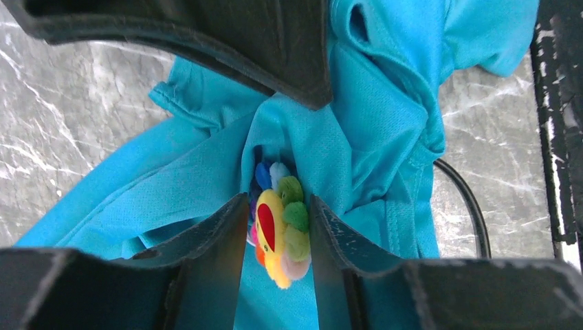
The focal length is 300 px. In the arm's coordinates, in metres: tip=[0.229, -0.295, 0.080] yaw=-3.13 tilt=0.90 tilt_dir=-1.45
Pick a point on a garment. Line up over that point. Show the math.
Garment: pixel (363, 146)
Spot straight below the gripper: (280, 200)
Offset right in the picture ≈ 0.043 m
Offset up in the picture ≈ 0.029 m
Picture right, in the arm's axes = (cos(yaw), sin(yaw)) = (cos(-3.13), sin(-3.13)) = (-1.000, -0.012)
Picture up, in the arm's axes = (-sin(yaw), cos(yaw)) = (0.012, -1.000)
Move = offset right × picture right + offset up × picture up = 0.043 × (-1.000, -0.012) + 0.029 × (0.012, -1.000) = (-0.043, -0.030) m
Target = tip + move = (0.229, -0.295) + (-0.043, -0.030) = (0.186, -0.325) m
Distance to move = √((-0.043)² + (-0.030)²) = 0.052 m
Lined up before the move (within 0.02 m)? 0.052 ≥ 0.02, so no
